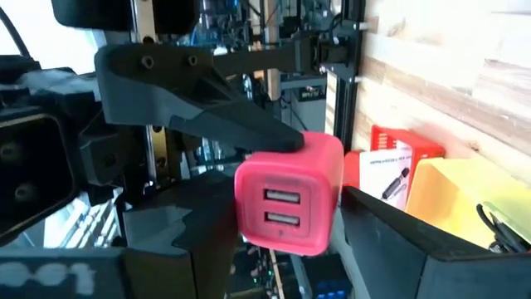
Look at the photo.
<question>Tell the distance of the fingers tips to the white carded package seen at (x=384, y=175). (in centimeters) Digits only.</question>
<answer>33.6</answer>
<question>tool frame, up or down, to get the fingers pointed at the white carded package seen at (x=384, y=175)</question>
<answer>down</answer>
